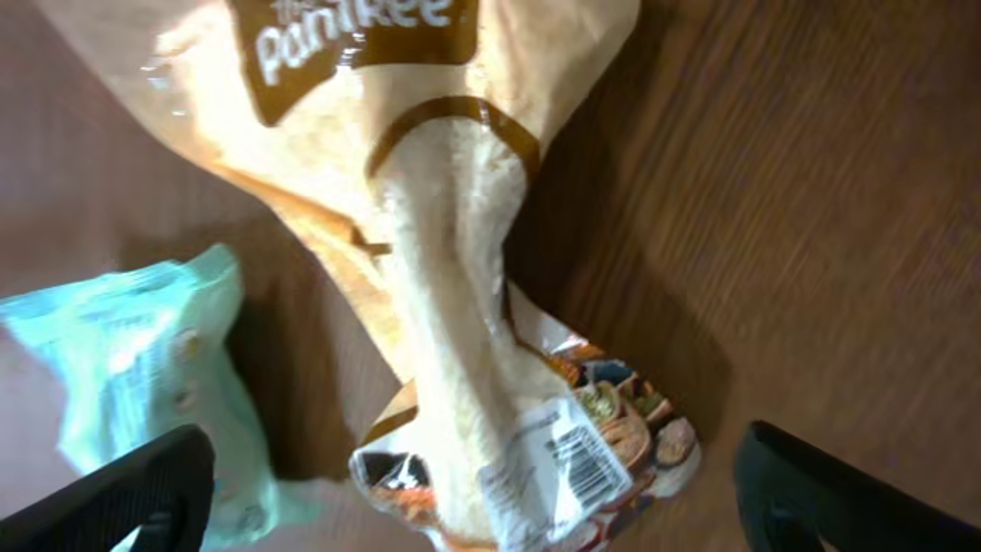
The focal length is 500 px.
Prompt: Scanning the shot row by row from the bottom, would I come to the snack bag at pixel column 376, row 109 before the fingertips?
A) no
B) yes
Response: A) no

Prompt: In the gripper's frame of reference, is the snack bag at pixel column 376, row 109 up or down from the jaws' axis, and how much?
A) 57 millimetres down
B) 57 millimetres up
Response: B) 57 millimetres up

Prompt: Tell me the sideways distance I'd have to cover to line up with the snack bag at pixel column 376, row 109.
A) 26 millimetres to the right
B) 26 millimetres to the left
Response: B) 26 millimetres to the left

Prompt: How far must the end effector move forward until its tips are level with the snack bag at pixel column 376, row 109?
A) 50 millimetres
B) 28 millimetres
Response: A) 50 millimetres

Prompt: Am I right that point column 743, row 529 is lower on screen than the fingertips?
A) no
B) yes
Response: B) yes

